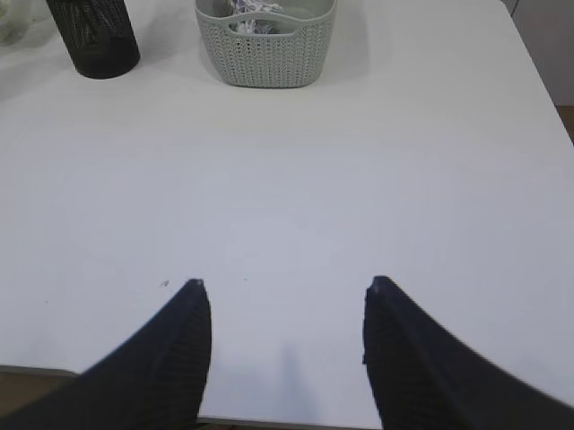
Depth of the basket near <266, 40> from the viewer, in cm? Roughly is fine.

About 45 cm

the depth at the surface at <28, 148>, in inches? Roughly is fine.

About 18 in

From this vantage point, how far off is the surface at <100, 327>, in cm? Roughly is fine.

About 34 cm

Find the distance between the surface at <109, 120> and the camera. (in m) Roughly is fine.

About 0.49 m

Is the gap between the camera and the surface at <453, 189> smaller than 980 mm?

Yes

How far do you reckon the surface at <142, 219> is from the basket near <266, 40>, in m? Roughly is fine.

About 0.22 m

